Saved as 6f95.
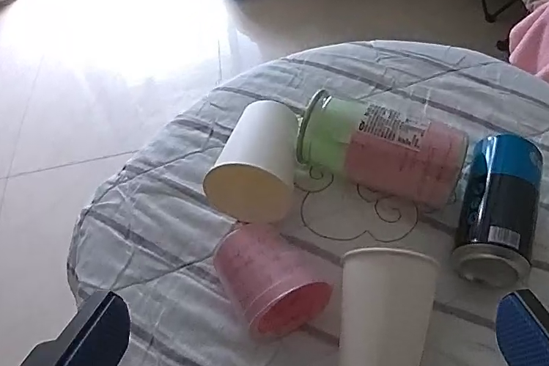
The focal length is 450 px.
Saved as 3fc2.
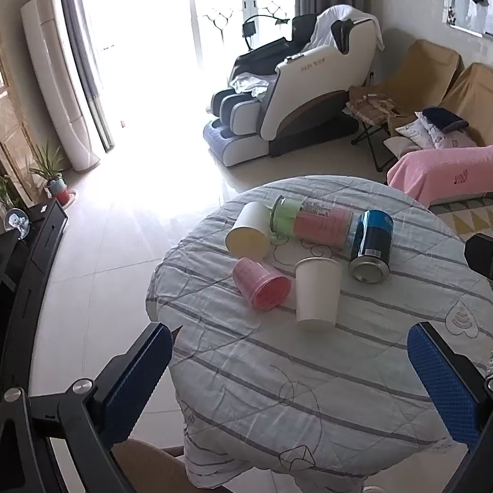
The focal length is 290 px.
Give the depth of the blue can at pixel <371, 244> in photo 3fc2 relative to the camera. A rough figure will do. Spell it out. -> Seventeen inches.
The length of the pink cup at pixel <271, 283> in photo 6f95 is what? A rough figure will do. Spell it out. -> Three inches.
